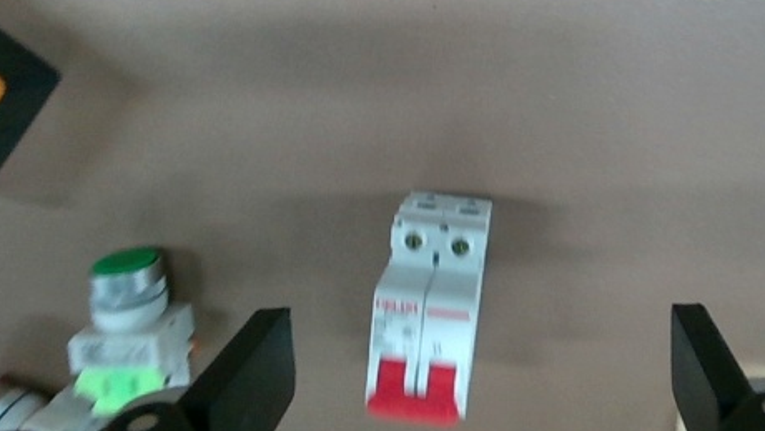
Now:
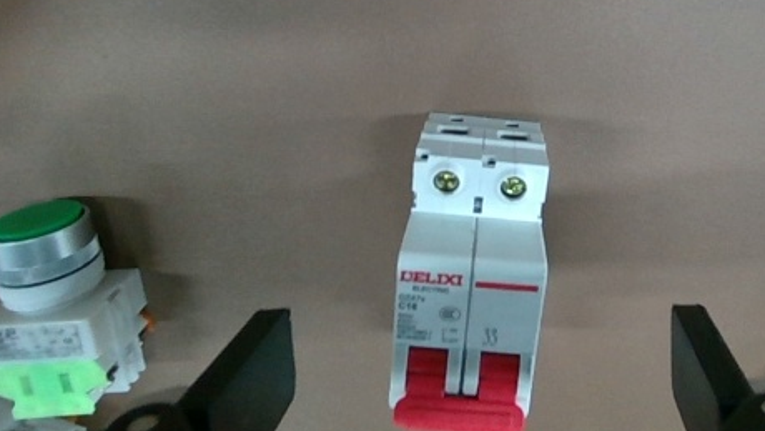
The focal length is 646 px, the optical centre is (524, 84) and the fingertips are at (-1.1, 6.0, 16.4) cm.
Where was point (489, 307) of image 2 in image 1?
[436, 329]
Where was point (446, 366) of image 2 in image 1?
[405, 372]
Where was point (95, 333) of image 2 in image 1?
[158, 350]
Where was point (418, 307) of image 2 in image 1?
[387, 327]
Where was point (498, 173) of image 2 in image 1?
[450, 236]
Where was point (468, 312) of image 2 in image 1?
[421, 331]
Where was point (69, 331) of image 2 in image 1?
[139, 347]
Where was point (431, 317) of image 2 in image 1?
[396, 335]
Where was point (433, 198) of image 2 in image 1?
[404, 253]
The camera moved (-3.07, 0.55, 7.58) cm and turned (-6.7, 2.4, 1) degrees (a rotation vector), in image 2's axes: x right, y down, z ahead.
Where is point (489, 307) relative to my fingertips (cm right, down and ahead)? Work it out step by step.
Same point in image 1: (436, 329)
Lens distortion: small
With the camera's turn undone = (436, 329) rotated by (6.7, -2.4, -1) degrees = (415, 249)
Shift in x = 415 - 489 = -74 px
Pixels from centre = 415 - 524 = -109 px
Depth = (focal length * move right - pixels from centre * move ahead) / shift = (646 * (-3.07) - (-109) * 7.58) / (-74) = (-1983.22 - (-826.22)) / (-74) = -1157 / (-74) = 15.6 cm
Right of the camera = (x - centre x) * depth / focal length = (489 - 524) * 15.6 / 646 = -0.8 cm
Down from the camera = (y - centre y) * depth / focal length = (307 - 84) * 15.6 / 646 = 5.4 cm
From the fingertips = (right, down, depth) - fingertips = (-0.8, 5.4, 15.6) - (-1.1, 6.0, 16.4) = (0.3, -0.6, -0.8) cm
Would the fingertips close on that exact spot? yes
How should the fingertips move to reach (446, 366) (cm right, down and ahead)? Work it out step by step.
Same point in image 1: (405, 372)
Lens distortion: small
With the camera's turn undone = (405, 372) rotated by (6.7, -2.4, -1) degrees = (387, 290)
Shift in y = 290 - 366 = -76 px
Pixels from centre = 290 - 84 = 206 px
Depth = (focal length * move down - pixels from centre * move ahead) / shift = (646 * 0.55 - 206 * 7.58) / (-76) = (355.3 - 1561.48) / (-76) = -1206.18 / (-76) = 15.9 cm
Right of the camera = (x - centre x) * depth / focal length = (446 - 524) * 15.9 / 646 = -1.9 cm
Down from the camera = (y - centre y) * depth / focal length = (366 - 84) * 15.9 / 646 = 6.9 cm
From the fingertips = (right, down, depth) - fingertips = (-1.9, 6.9, 15.9) - (-1.1, 6.0, 16.4) = (-0.8, 0.9, -0.5) cm
Would the fingertips close on that exact spot? yes
